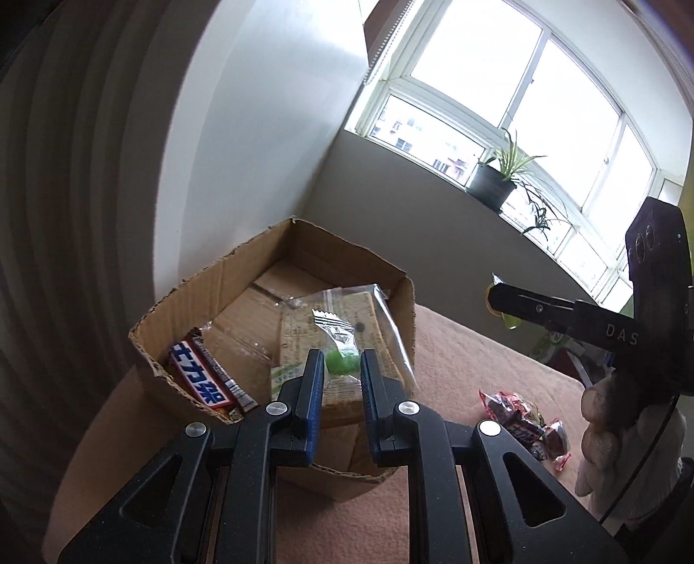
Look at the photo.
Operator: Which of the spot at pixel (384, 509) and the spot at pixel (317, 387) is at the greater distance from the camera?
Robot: The spot at pixel (384, 509).
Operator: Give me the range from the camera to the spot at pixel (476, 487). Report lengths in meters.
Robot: 0.053 metres.
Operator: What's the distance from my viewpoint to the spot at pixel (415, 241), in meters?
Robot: 0.788 metres.
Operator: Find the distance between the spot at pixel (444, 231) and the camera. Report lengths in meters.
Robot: 0.763 metres.
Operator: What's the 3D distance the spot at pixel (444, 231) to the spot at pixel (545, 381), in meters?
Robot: 0.521 metres.
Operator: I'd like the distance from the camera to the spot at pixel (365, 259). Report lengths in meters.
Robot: 0.327 metres.
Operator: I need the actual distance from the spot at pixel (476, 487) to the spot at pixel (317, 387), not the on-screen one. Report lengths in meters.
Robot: 0.064 metres.
